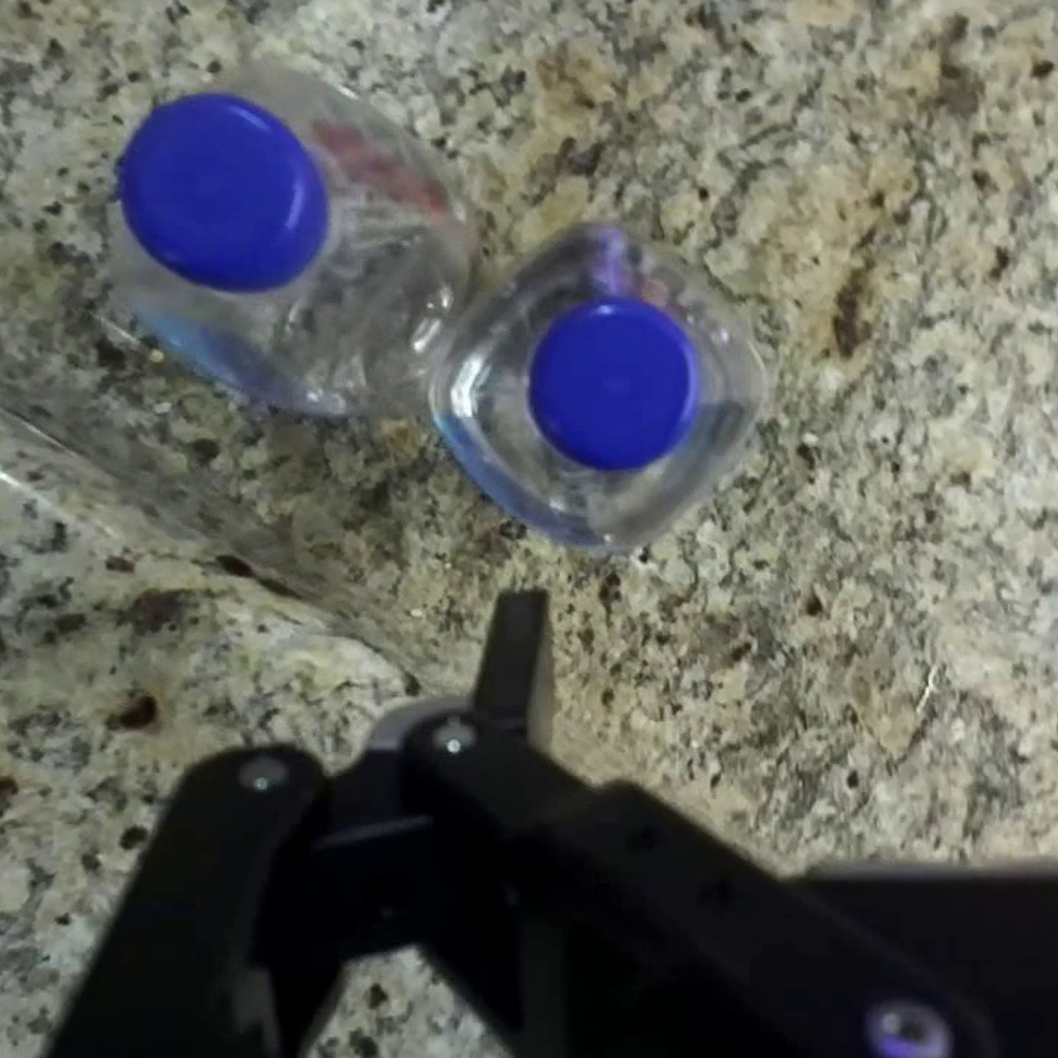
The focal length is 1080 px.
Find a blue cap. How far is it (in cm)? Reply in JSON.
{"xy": [221, 181], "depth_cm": 16.9}
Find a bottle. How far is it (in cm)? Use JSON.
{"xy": [600, 387], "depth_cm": 17.9}
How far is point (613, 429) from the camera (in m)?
0.18
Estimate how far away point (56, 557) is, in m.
0.23
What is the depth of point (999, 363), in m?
0.37
